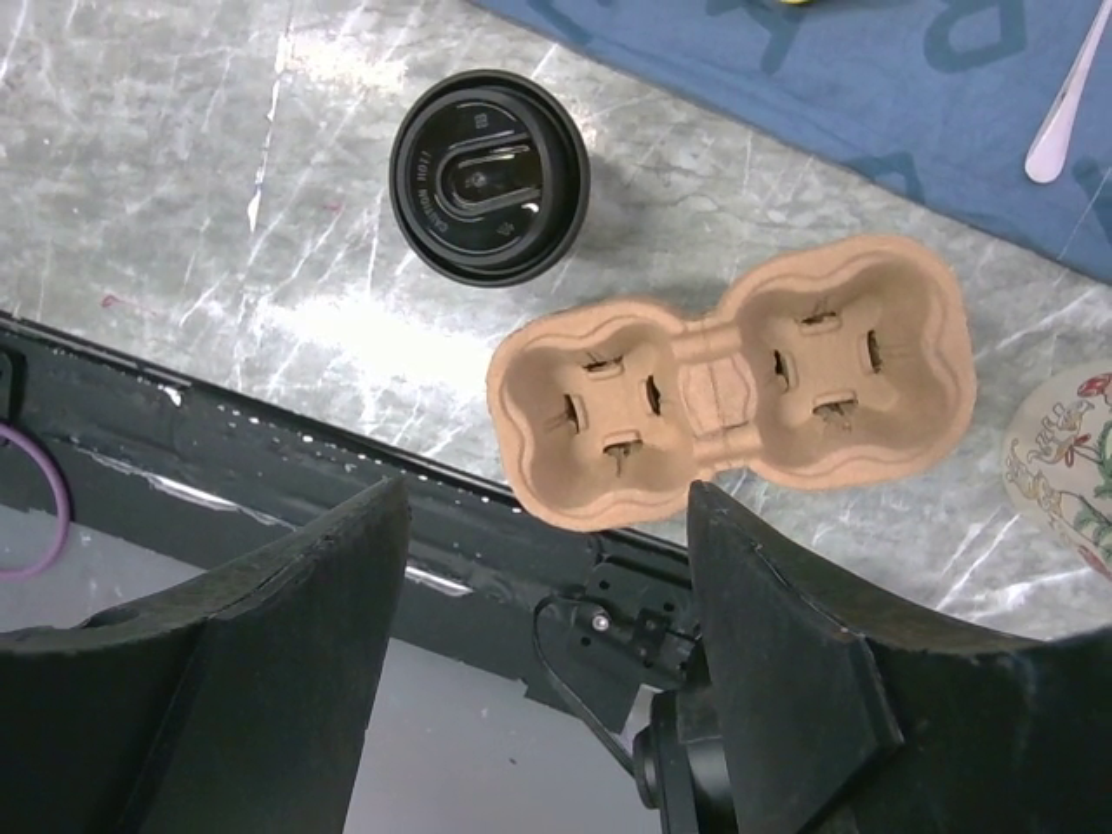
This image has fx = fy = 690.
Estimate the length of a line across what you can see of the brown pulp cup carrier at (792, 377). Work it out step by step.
True span ~ 21.2 cm
Opposite edges: (500, 451), (967, 334)
Span in the image = sqrt((967 - 500)**2 + (451 - 334)**2) = 481 px
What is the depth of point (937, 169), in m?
0.34
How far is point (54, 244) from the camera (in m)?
0.44
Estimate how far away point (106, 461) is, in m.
0.46
